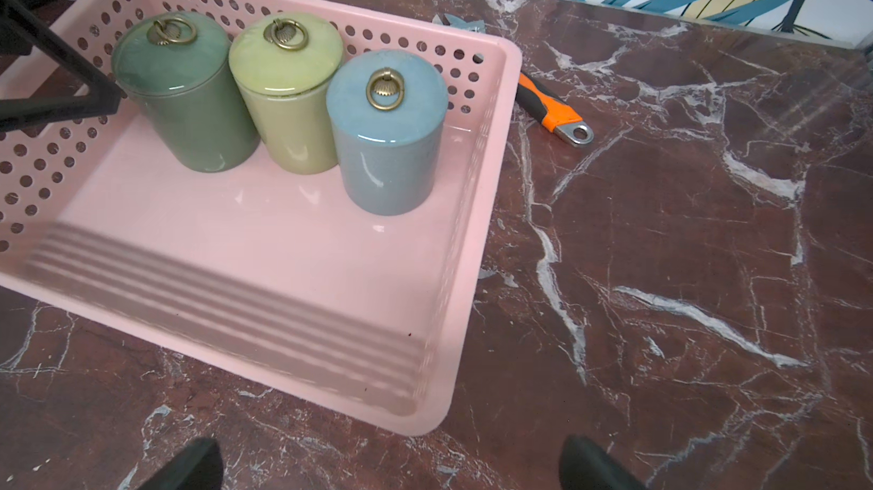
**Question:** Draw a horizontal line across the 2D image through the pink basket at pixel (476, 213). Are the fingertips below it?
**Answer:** yes

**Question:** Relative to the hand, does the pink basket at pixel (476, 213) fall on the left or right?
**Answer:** right

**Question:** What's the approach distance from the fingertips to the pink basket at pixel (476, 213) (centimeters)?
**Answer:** 12.8 centimeters

